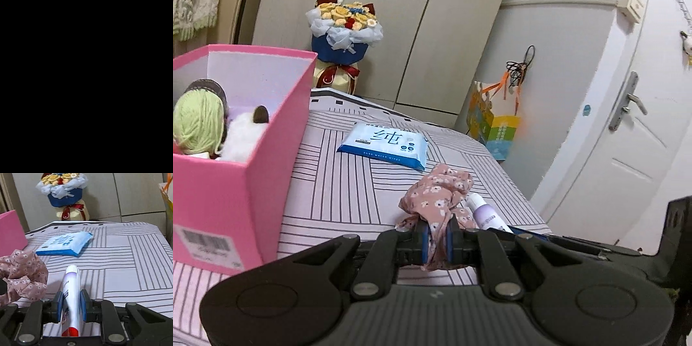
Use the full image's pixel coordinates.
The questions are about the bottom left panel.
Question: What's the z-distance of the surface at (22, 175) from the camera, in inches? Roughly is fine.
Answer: It's 36 inches away.

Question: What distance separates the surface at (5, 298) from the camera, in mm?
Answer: Close to 146 millimetres.

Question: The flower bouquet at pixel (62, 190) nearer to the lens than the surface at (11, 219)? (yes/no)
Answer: No.

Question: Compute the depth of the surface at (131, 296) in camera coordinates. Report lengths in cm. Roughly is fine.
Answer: It's roughly 20 centimetres from the lens.

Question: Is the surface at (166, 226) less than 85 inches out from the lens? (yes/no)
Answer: Yes.

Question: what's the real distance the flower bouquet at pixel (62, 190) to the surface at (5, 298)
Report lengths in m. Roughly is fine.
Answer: approx 0.69 metres

